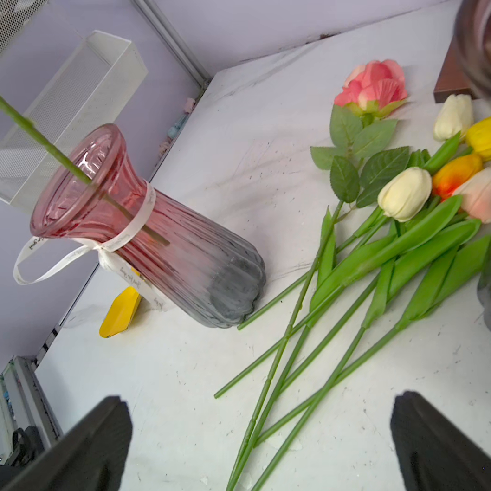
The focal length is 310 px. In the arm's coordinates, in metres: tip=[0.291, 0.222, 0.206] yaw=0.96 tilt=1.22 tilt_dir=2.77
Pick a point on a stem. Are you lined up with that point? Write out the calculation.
Stem: pixel (251, 433)
Where the gripper would land if lowered vertically: (405, 467)
Offset right in the picture ≈ -0.122 m
Offset up in the picture ≈ 0.027 m
Picture right, in the arm's axes = (cos(yaw), sin(yaw)) = (cos(0.96), sin(0.96)) = (0.574, 0.819)
Picture up, in the arm's axes = (-sin(yaw), cos(yaw)) = (-0.819, 0.574)
Move = offset right * picture right + offset up * picture up = -0.122 * (0.574, 0.819) + 0.027 * (-0.819, 0.574) = (-0.092, -0.084) m
Goal = tip + move = (0.291, 0.222) + (-0.092, -0.084) = (0.199, 0.138) m
Distance to move = sqrt((-0.092)^2 + (-0.084)^2) = 0.125 m
Lined up (within 0.02 m)? 0.125 >= 0.02, so no
